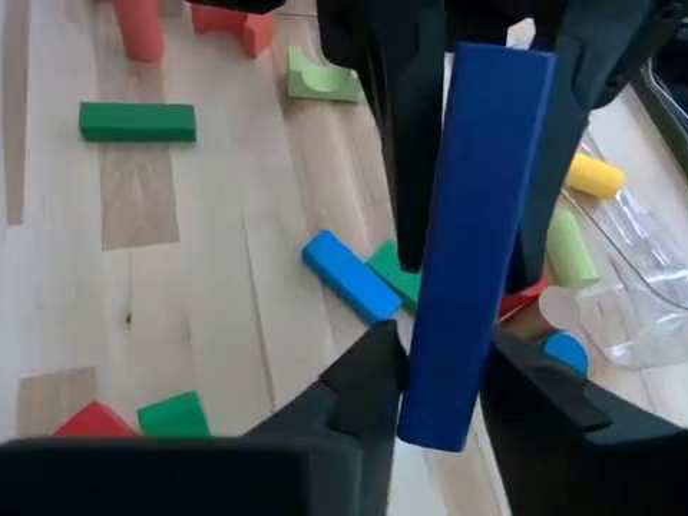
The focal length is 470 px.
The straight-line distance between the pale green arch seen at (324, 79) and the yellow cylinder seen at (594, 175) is 249 mm.
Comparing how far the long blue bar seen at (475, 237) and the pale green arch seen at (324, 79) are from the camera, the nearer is the long blue bar.
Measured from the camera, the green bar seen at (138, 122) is 347 mm away.
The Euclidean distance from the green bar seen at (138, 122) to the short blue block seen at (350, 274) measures 188 mm.
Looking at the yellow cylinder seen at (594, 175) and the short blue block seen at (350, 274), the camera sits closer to the short blue block.
